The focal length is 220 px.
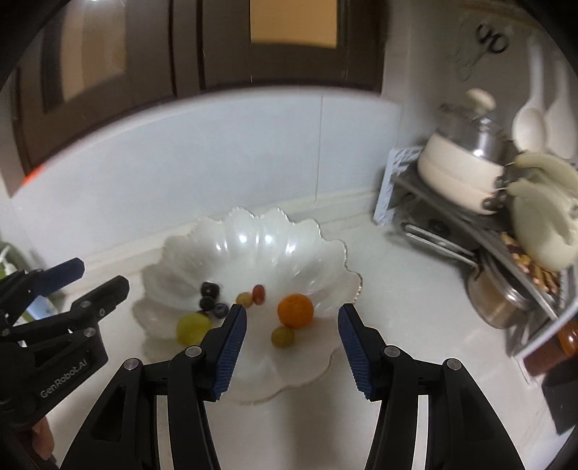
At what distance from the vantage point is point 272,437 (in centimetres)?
17.8

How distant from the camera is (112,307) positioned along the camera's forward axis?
107 mm

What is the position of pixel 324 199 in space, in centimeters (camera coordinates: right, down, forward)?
(6.1, -9.4, 42.0)

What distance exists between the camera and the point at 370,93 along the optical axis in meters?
0.355

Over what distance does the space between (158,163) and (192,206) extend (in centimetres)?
9.4

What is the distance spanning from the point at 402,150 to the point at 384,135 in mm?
71

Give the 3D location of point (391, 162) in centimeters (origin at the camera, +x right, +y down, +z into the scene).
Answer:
(16.8, -14.5, 33.1)

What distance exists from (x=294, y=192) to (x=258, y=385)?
0.312 m

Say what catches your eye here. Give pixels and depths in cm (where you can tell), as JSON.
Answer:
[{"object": "cream pot", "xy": [459, 170], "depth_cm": 24.1}, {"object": "green plum-like fruit", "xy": [192, 327], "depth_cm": 22.3}, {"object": "scalloped white glass bowl", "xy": [318, 365]}]

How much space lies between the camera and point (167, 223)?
0.330 metres

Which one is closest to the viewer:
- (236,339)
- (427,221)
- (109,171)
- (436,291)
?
(236,339)

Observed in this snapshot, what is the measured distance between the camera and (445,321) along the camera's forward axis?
10.85 inches

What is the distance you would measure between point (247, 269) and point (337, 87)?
37.4 centimetres

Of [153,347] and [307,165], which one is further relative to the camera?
[307,165]

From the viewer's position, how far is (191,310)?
285mm

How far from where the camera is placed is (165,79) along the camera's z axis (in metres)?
0.226

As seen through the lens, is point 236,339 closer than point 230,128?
Yes

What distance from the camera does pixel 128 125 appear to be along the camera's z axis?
0.208m
